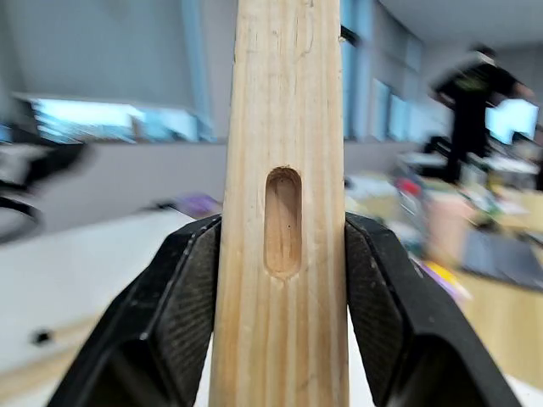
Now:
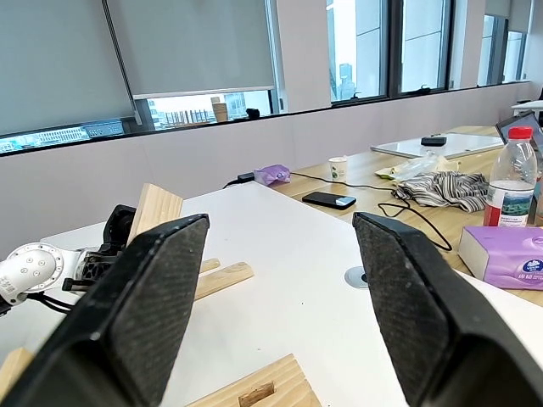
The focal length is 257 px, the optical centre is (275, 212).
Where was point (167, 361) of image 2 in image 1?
on the gripper
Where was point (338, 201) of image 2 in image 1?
hidden
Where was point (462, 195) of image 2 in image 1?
hidden
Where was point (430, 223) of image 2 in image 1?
hidden
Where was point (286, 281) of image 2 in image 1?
hidden
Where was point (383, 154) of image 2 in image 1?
hidden
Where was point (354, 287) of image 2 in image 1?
hidden
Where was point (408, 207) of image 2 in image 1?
hidden
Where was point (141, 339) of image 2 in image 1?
on the gripper
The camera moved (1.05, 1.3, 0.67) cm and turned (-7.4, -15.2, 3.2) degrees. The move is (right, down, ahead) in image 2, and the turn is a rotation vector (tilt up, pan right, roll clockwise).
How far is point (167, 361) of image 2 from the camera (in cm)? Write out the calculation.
Same point in image 1: it moves with the camera, so can't triangulate
Depth: about 7.1 cm
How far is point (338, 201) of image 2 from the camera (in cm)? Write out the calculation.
Same point in image 1: hidden, so can't triangulate
Depth: about 77.3 cm
